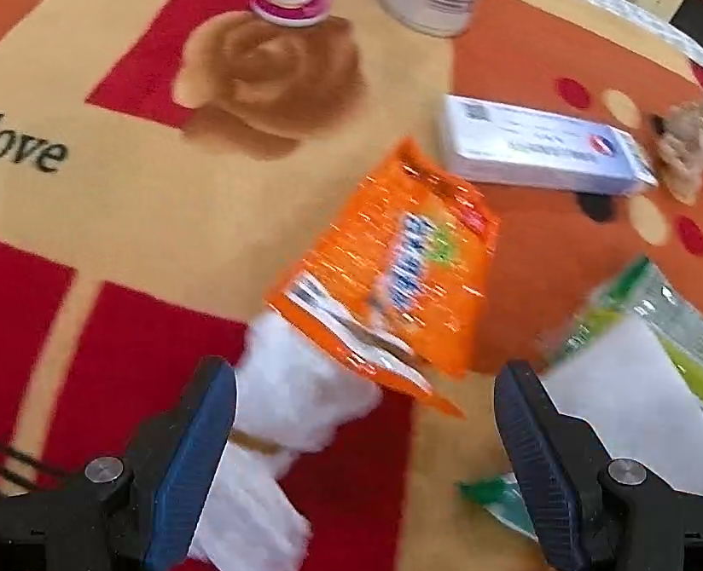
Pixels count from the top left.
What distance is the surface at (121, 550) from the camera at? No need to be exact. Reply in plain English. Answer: The surface at (121, 550) sits about 7 centimeters away.
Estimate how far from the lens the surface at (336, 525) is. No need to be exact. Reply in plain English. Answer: Somewhere near 17 centimeters.
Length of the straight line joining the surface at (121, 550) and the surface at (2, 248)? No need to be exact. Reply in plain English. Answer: About 17 centimeters apart.
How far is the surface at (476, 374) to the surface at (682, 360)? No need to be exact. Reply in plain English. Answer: The distance is about 9 centimeters.
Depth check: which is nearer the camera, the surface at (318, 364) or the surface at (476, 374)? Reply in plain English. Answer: The surface at (318, 364) is closest.
